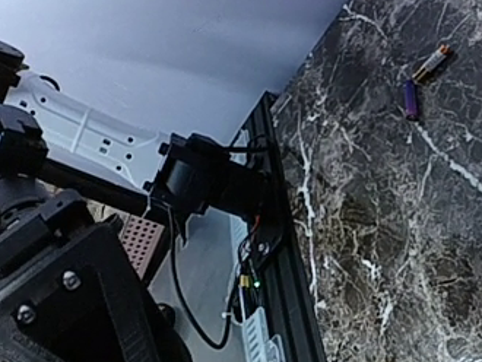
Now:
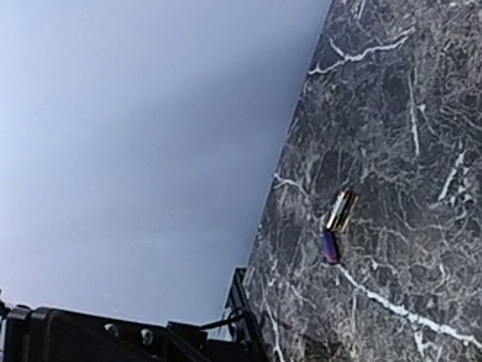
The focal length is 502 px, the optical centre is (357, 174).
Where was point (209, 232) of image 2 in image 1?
[252, 46]
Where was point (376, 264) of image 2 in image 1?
[470, 136]
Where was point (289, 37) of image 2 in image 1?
out of view
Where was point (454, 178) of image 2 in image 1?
out of view
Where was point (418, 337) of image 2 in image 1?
out of view
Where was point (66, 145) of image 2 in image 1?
out of view
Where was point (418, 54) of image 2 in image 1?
out of view
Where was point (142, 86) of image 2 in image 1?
out of view
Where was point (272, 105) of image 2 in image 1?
out of view
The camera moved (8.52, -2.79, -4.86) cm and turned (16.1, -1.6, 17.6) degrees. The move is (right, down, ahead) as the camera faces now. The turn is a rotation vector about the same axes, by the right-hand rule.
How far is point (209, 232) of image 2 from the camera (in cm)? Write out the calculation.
Match in image 1: (252, 46)
Lens distortion: too large to triangulate
Depth by eye: about 78.1 cm
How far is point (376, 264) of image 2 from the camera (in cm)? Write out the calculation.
Match in image 1: (470, 136)
Lens distortion: small
With the camera's turn undone = (470, 136) rotated by (-16.1, 1.6, -17.6) degrees = (490, 241)
Shift in x = 490 - 376 = 114 px
Pixels from centre = 490 - 357 = 133 px
Depth = (focal length * move right - pixels from centre * move ahead) / shift = (502 * 8.52 - 133 * (-4.86)) / 114 = (4277.04 - (-646.38)) / 114 = 4923.42 / 114 = 43.2 cm
